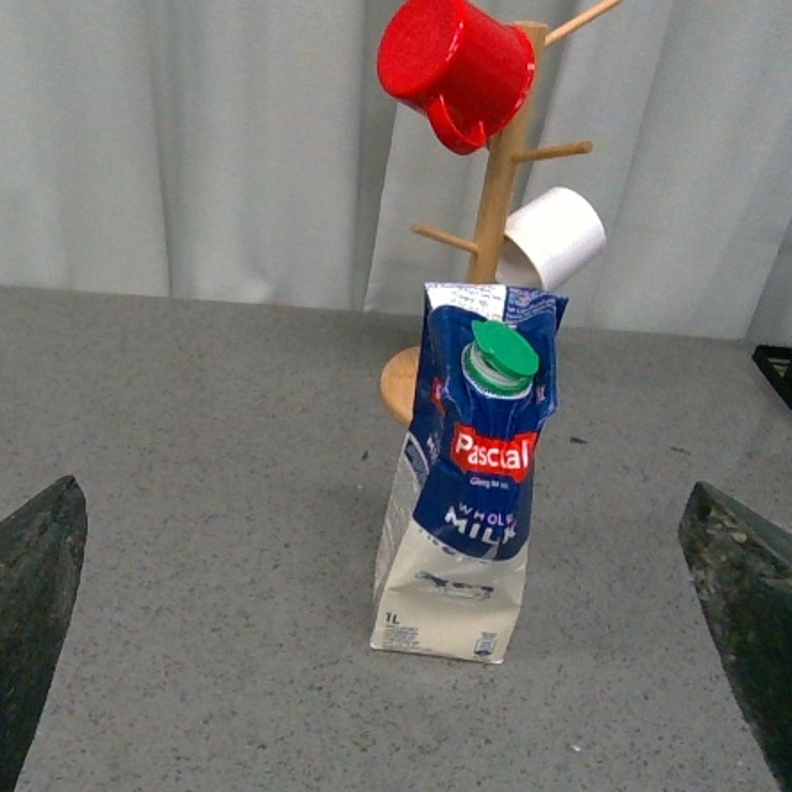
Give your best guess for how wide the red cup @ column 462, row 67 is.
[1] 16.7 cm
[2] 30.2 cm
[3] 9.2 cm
[3] 9.2 cm
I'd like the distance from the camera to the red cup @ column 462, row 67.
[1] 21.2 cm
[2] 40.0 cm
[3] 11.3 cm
[2] 40.0 cm
